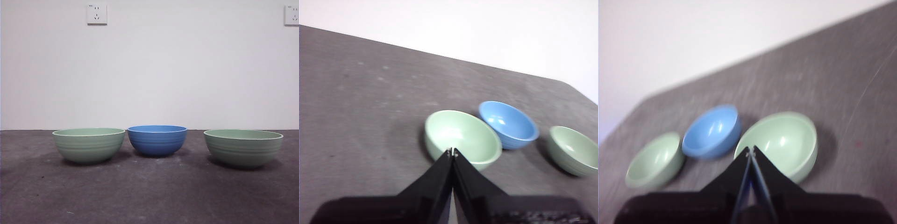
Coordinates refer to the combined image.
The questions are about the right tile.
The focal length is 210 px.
### How broad is the blue bowl at (713, 131)?
Options: 220 mm | 129 mm
129 mm

### Let me know the depth of the blue bowl at (713, 131).
Options: 268 mm | 967 mm | 1836 mm | 509 mm
509 mm

